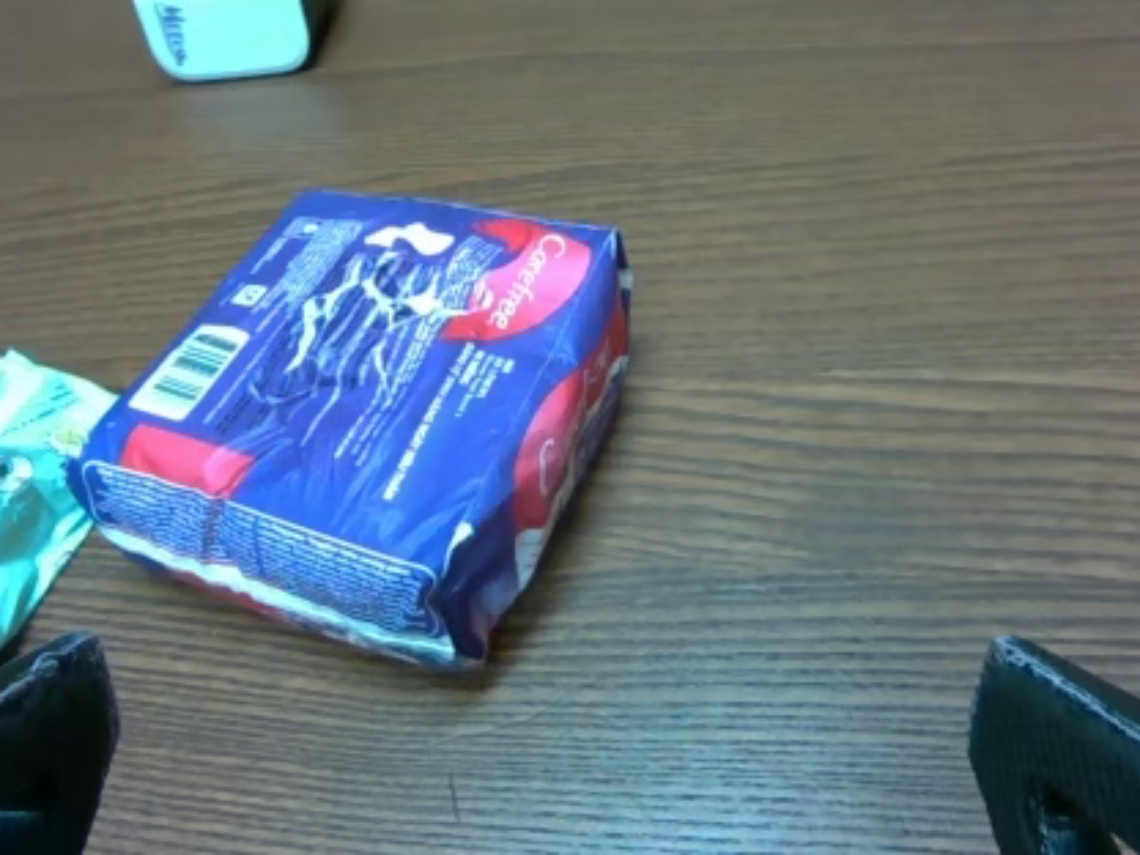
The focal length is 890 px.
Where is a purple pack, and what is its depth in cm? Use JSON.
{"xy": [335, 459], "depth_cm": 21.6}
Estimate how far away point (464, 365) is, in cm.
23.1
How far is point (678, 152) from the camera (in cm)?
38.3
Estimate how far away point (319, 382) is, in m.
0.23
